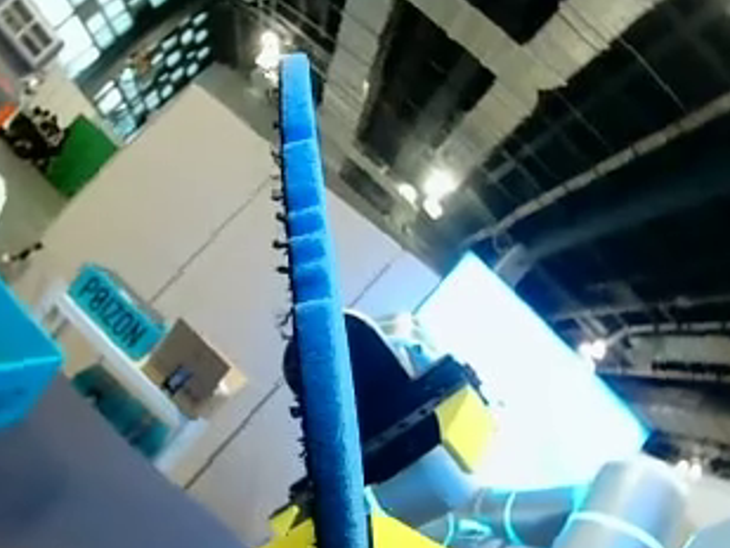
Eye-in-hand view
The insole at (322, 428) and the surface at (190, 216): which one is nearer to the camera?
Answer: the insole at (322, 428)
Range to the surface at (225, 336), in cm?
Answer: roughly 235 centimeters
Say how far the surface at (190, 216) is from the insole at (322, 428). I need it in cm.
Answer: roughly 262 centimeters
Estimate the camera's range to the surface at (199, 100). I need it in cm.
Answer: roughly 269 centimeters
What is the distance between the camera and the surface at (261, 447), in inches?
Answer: roughly 87 inches
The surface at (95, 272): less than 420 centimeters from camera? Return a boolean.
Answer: true
